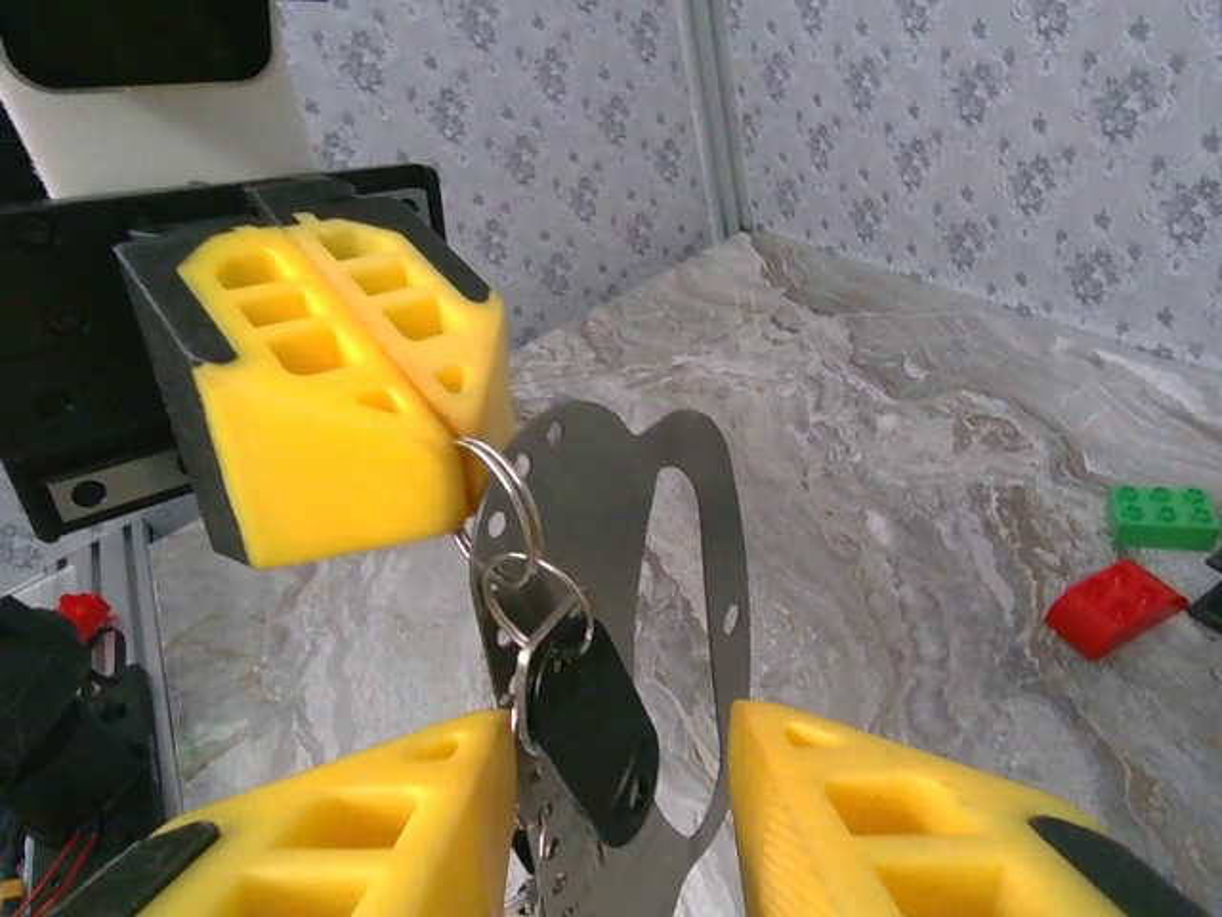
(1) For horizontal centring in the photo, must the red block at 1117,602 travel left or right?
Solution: left
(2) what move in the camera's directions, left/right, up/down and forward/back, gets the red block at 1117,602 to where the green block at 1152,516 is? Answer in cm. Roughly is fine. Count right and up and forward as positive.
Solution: [+4, +4, +4]
